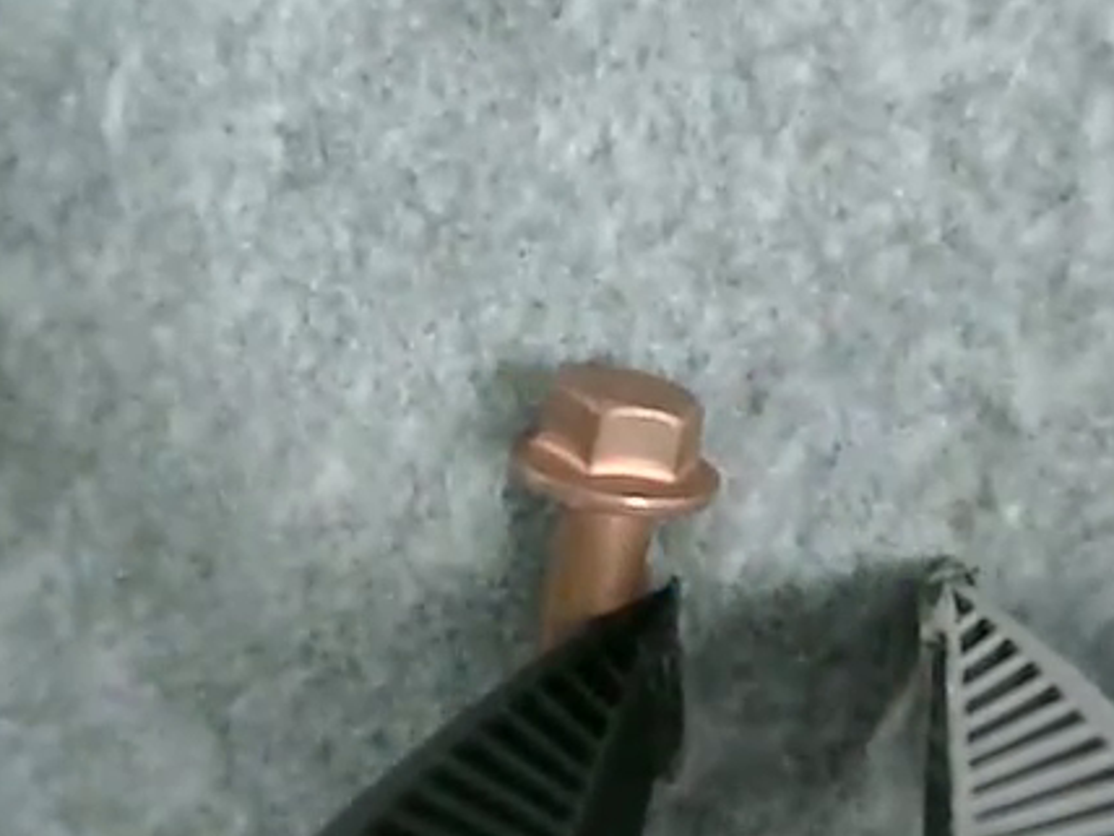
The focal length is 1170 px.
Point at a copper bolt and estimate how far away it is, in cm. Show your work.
Position in the image: (612, 454)
Endpoints: (598, 367), (636, 598)
Apparent size = sqrt((636 - 598)^2 + (598 - 367)^2) = 234 px
True size: about 2.3 cm
Distance from the camera = focal length * true size / apparent size = 1170 * 2.3 / 234 = 11.5 cm
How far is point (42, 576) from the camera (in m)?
0.132
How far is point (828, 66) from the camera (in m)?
0.110
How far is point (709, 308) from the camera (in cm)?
11.6
